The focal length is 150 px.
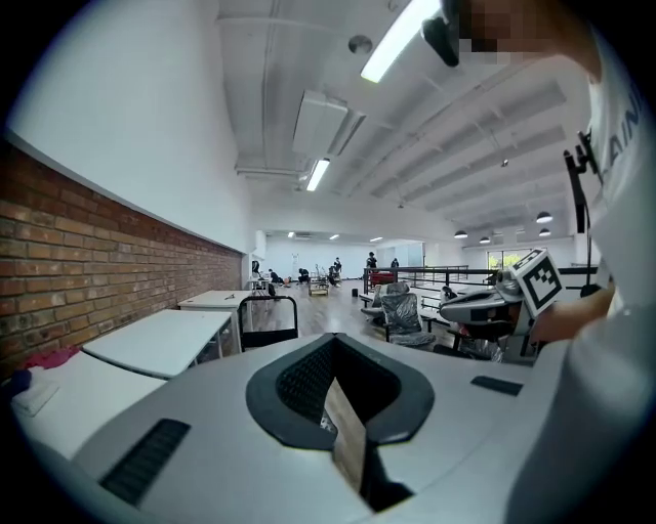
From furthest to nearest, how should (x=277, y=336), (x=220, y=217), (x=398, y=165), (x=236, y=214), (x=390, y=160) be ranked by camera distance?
(x=398, y=165) > (x=390, y=160) > (x=236, y=214) > (x=220, y=217) > (x=277, y=336)

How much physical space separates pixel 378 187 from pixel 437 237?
3.346 meters

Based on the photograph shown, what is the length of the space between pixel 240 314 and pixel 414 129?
143.58 inches

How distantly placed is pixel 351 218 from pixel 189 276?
431.6 cm

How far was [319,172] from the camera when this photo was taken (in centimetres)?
266.9

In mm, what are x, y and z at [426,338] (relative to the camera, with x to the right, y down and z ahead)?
(1055, 868, 1443)

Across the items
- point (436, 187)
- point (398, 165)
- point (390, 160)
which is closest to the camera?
point (390, 160)

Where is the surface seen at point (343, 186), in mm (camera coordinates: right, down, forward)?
(369, -2151, 4276)

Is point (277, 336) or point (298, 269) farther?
point (298, 269)

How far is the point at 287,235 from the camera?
5703mm

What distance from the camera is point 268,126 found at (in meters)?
1.900

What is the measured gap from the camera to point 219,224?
1837 millimetres

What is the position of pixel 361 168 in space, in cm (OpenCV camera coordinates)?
(72.8, -223.0, 340.2)

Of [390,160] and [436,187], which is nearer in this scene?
[390,160]

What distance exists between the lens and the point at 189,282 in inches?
50.55

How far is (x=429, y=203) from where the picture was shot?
16.111ft

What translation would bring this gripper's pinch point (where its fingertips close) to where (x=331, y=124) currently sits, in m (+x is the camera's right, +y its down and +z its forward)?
(-0.004, -1.666, 1.377)

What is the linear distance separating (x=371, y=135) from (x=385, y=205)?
300.1 centimetres

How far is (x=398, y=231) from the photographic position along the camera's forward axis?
514.3 cm

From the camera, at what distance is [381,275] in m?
4.655

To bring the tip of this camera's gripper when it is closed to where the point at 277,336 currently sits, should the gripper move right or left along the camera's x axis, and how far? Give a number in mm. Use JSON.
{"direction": "left", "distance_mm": 488}

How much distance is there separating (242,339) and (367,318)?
2.490 meters

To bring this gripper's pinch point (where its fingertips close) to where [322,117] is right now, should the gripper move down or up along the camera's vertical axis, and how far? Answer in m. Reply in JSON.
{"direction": "up", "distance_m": 1.669}

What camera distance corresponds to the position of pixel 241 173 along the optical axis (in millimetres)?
2406

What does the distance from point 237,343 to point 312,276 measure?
448.4 centimetres

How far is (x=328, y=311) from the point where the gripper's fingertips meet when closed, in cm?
365.3

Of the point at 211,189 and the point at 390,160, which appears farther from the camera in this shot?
the point at 390,160
